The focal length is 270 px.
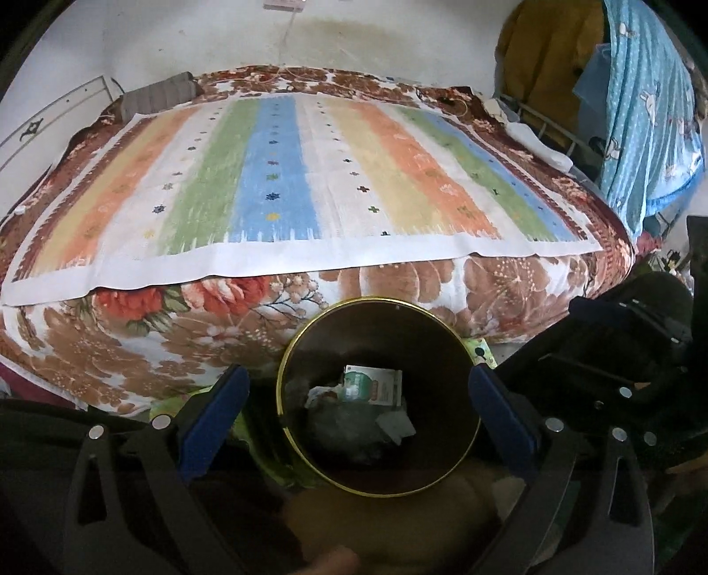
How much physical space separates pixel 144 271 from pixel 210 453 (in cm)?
29.9

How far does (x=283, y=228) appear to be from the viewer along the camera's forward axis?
0.34 metres

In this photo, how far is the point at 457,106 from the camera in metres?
1.02

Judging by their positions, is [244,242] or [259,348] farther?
[259,348]

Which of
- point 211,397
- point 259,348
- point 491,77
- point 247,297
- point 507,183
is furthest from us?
point 491,77

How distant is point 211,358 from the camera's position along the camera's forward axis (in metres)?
0.38

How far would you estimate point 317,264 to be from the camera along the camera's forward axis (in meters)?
0.32

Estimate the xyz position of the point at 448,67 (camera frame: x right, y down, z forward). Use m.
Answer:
(0.477, -1.198, 1.016)

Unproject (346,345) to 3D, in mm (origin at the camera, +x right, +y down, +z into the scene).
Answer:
(-20, 86, 437)

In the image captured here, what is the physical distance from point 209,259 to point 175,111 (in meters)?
0.89

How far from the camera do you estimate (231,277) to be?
284mm

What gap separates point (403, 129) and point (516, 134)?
0.73m

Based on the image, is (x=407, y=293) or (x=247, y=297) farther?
(x=407, y=293)

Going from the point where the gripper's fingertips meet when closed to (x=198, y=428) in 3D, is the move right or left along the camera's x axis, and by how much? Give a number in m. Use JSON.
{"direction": "left", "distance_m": 0.048}

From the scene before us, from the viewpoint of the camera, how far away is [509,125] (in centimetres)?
100.2

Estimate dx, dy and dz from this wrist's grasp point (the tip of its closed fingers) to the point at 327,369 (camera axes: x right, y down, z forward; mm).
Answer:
(-54, 101, 335)

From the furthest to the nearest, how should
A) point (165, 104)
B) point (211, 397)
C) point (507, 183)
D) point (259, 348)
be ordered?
point (165, 104)
point (507, 183)
point (259, 348)
point (211, 397)

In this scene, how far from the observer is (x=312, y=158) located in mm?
483

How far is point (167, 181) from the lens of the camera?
0.38m

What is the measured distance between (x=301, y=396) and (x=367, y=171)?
42.3 centimetres

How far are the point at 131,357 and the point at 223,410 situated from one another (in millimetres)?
392

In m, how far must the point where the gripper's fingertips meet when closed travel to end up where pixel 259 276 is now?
0.21

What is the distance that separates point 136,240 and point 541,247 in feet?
2.29

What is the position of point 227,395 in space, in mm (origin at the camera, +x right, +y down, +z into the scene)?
(-49, 38, 88)

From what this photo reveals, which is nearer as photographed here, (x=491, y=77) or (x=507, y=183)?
(x=507, y=183)

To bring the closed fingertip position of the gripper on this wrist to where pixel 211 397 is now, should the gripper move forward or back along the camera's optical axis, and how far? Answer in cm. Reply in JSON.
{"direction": "back", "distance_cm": 5.2}

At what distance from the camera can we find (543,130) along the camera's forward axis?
922mm
